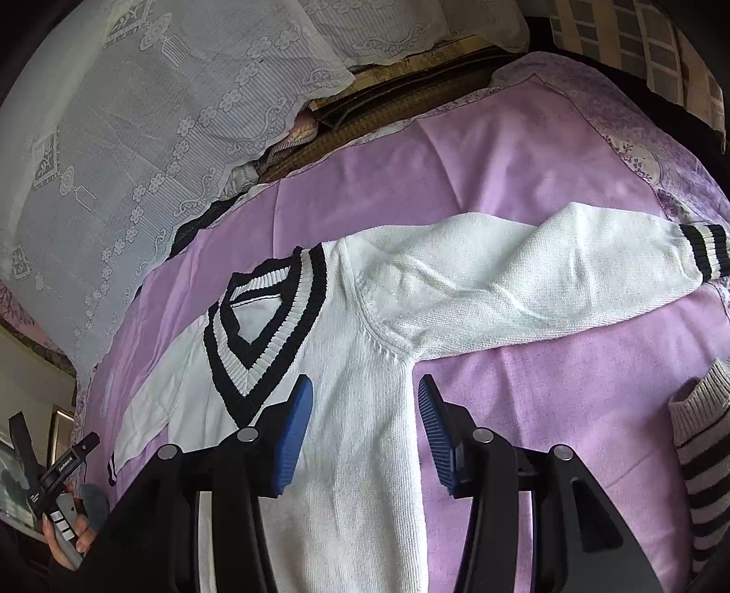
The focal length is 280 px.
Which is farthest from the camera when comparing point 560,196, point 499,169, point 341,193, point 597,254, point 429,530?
point 341,193

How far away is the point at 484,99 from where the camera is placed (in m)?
0.318

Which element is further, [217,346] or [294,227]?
[294,227]

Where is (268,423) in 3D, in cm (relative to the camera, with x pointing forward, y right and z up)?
(8.3, -3.2, -3.7)

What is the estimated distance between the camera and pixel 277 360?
0.268 metres

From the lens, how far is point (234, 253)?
44.0 centimetres

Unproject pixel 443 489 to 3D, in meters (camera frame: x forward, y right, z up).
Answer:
(0.151, 0.050, -0.117)

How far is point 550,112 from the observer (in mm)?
251

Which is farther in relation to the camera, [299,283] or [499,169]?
[299,283]

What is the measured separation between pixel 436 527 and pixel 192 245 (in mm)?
621

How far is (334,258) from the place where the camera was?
0.973ft

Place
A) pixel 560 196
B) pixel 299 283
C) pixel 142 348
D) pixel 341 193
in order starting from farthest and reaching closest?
1. pixel 142 348
2. pixel 341 193
3. pixel 299 283
4. pixel 560 196

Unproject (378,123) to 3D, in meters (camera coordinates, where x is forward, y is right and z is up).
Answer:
(0.479, 0.025, 0.376)

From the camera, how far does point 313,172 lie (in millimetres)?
422

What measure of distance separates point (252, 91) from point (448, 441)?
0.598 meters

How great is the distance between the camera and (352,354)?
23.3 cm

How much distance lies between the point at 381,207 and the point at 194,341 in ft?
1.086

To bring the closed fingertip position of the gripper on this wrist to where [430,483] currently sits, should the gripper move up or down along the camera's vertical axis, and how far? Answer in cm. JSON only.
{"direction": "down", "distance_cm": 7.8}

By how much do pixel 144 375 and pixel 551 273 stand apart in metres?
0.641

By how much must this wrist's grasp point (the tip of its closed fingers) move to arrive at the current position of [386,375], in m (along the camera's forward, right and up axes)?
(0.076, 0.014, -0.012)

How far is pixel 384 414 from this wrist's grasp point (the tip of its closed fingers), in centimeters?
7.4

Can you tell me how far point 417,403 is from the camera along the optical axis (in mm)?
193

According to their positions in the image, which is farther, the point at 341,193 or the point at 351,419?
the point at 341,193

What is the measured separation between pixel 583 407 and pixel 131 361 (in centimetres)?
79.1

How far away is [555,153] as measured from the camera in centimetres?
23.4

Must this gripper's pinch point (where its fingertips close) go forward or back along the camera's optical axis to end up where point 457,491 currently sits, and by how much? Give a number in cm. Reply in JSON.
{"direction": "back", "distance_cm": 6.6}

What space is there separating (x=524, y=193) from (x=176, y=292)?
605 millimetres
